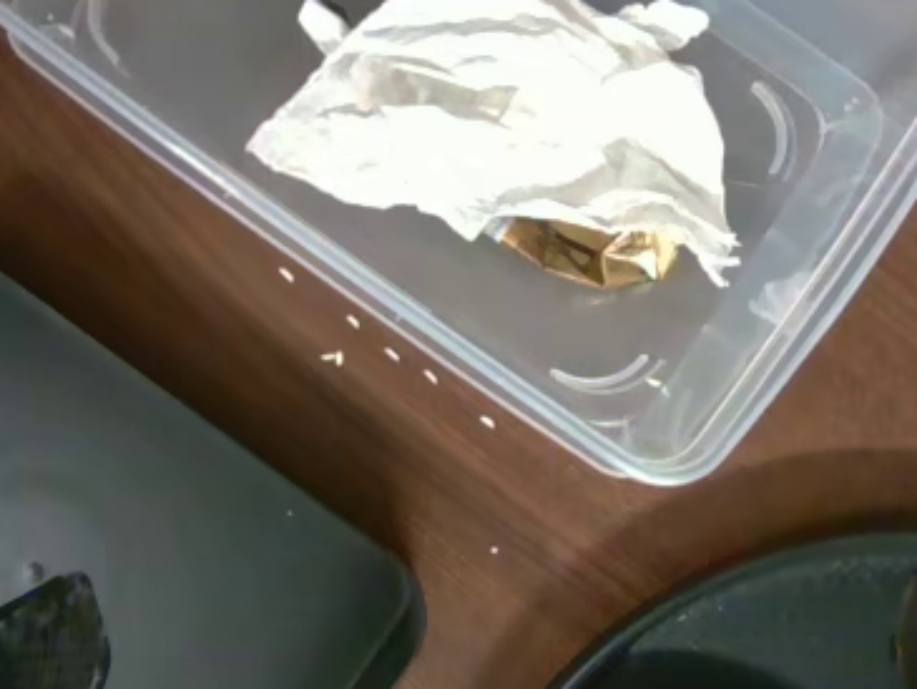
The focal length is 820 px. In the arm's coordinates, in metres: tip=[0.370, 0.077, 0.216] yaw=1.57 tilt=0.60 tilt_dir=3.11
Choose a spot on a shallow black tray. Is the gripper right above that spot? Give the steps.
Shallow black tray: pixel (6, 504)
Where the gripper would land: (495, 498)
Gap right in the picture ≈ -0.191 m
Gap up in the picture ≈ -0.004 m
Picture right, in the arm's axes = (cos(yaw), sin(yaw)) = (cos(1.57), sin(1.57)) = (0.001, 1.000)
Picture up, in the arm's axes = (-sin(yaw), cos(yaw)) = (-1.000, 0.001)
Move = gap right × picture right + gap up × picture up = -0.191 × (0.001, 1.000) + (-0.004) × (-1.000, 0.001) = (0.004, -0.191) m
Goal = tip + move = (0.370, 0.077) + (0.004, -0.191) = (0.374, -0.114) m
Distance to move = √(0.004² + (-0.191)²) = 0.191 m
Lined up (within 0.02 m)? 0.191 ≥ 0.02, so no
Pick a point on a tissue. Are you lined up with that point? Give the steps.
Tissue: pixel (506, 111)
Where the gripper would land: (495, 498)
Gap right in the picture ≈ 0.003 m
Gap up in the picture ≈ 0.138 m
Picture right, in the arm's axes = (cos(yaw), sin(yaw)) = (cos(1.57), sin(1.57)) = (0.001, 1.000)
Picture up, in the arm's axes = (-sin(yaw), cos(yaw)) = (-1.000, 0.001)
Move = gap right × picture right + gap up × picture up = 0.003 × (0.001, 1.000) + 0.138 × (-1.000, 0.001) = (-0.138, 0.003) m
Goal = tip + move = (0.370, 0.077) + (-0.138, 0.003) = (0.232, 0.080) m
Distance to move = √((-0.138)² + 0.003²) = 0.138 m
Lined up (within 0.02 m)? 0.138 ≥ 0.02, so no
